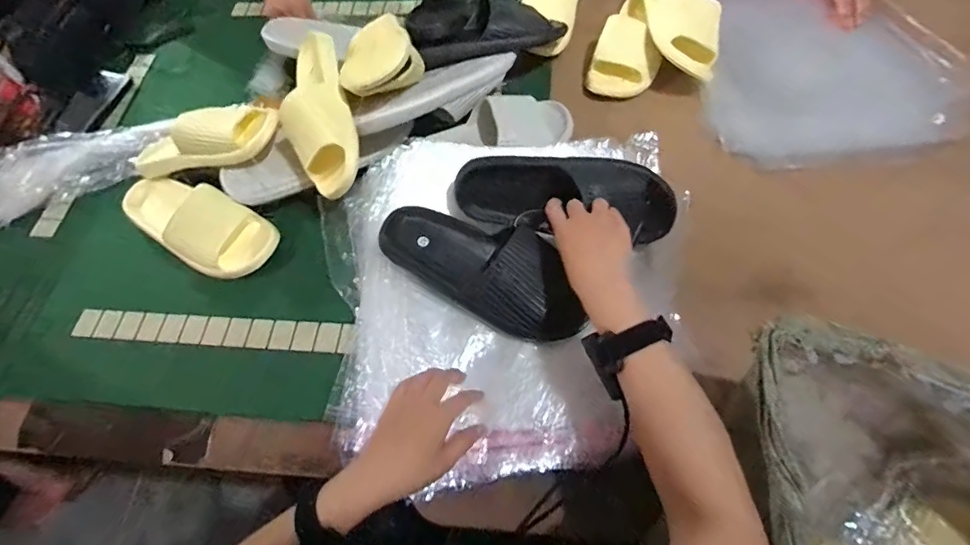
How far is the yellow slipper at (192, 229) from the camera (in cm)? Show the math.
Edges: (133, 184), (264, 264)
Real size across the line of sight ~ 21.8 cm
Size in the image = sqrt((264 - 133)**2 + (264 - 184)**2) = 153 px
Focal length ~ 470 px
Depth = focal length * real size / size in the image = 470 * 21.8 / 153 = 67.0 cm
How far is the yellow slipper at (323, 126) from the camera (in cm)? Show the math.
Edges: (304, 39), (345, 193)
Real size across the line of sight ~ 21.1 cm
Size in the image = sqrt((345 - 304)**2 + (193 - 39)**2) = 159 px
Depth = focal length * real size / size in the image = 470 * 21.1 / 159 = 62.4 cm
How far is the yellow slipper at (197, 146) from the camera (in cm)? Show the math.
Edges: (138, 154), (275, 130)
Real size across the line of sight ~ 19.7 cm
Size in the image = sqrt((275 - 138)**2 + (154 - 130)**2) = 139 px
Depth = focal length * real size / size in the image = 470 * 19.7 / 139 = 66.6 cm
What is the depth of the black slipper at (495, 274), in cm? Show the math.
Edges: (395, 209), (582, 328)
Real size across the line of sight ~ 26.3 cm
Size in the image = sqrt((582 - 395)**2 + (328 - 209)**2) = 222 px
Depth = focal length * real size / size in the image = 470 * 26.3 / 222 = 55.7 cm
